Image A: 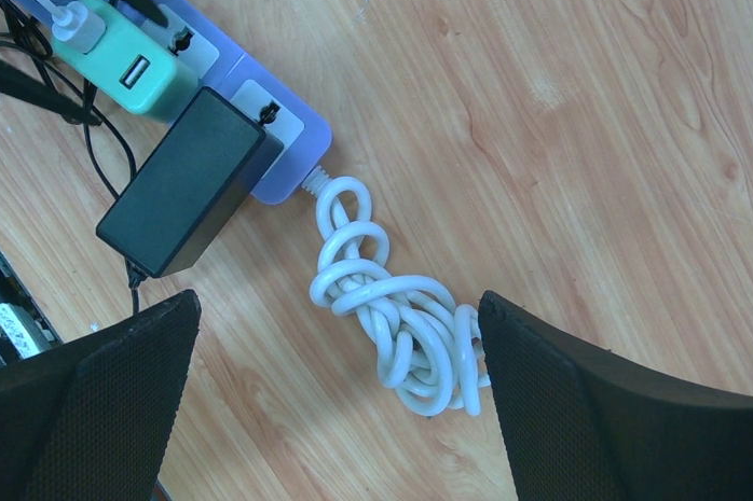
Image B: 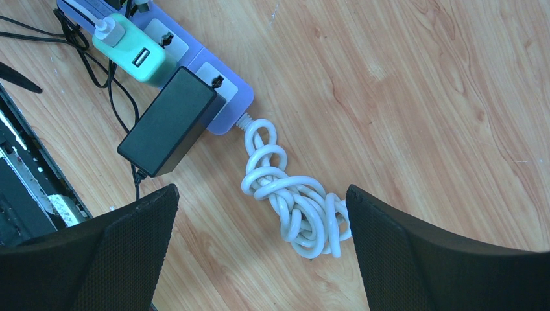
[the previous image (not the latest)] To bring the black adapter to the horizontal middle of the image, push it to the right.
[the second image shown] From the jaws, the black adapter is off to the left as seen in the photo.
